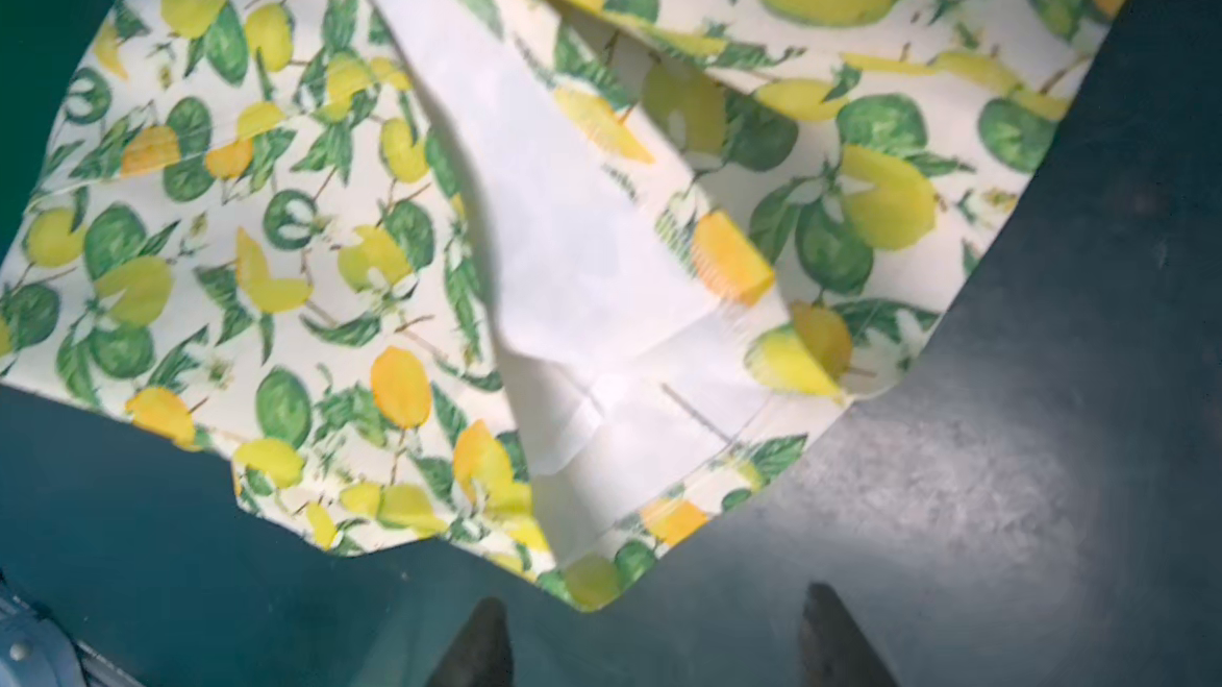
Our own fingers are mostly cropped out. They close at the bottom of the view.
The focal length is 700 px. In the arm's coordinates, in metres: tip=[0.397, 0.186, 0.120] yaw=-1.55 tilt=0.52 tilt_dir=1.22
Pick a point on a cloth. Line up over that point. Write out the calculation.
Cloth: at (576, 80)
Going straight down, the gripper lands at: (811, 413)
Gap right in the image: about -0.054 m
Gap up in the image: about 0.067 m
Image right, in the arm's axes = (cos(yaw), sin(yaw)) = (cos(-1.55), sin(-1.55)) = (0.021, -1.000)
Image up, in the arm's axes = (-sin(yaw), cos(yaw)) = (1.000, 0.021)
Move = gap right * image right + gap up * image up = -0.054 * (0.021, -1.000) + 0.067 * (1.000, 0.021) = (0.066, 0.055) m
Goal = tip + move = (0.397, 0.186) + (0.066, 0.055) = (0.463, 0.241) m
Distance to move = sqrt(0.066^2 + 0.055^2) = 0.086 m
Lined up already (within 0.02 m)? 0.086 >= 0.02, so no
